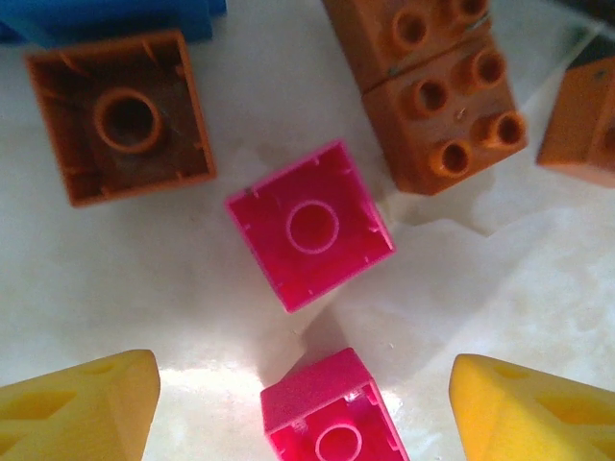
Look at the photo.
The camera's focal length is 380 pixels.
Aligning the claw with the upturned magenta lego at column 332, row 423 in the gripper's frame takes 0.3in right and 0.7in down.
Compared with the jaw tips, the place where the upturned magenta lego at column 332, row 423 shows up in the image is lower.
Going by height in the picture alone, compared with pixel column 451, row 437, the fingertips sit higher.
